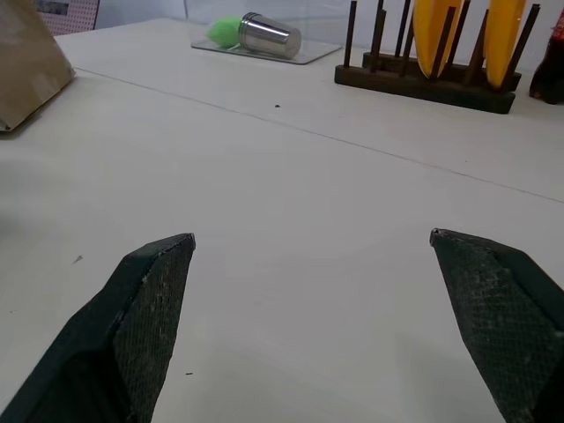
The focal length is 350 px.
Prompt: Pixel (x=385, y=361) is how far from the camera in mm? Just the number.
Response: 138

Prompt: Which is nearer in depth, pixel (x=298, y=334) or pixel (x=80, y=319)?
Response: pixel (x=80, y=319)

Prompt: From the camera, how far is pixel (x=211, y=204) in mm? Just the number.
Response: 231

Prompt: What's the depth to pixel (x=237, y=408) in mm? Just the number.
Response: 117

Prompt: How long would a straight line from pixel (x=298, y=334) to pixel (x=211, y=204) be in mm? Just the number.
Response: 112

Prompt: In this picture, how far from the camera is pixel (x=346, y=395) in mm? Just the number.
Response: 129

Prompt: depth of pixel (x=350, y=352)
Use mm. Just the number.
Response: 143

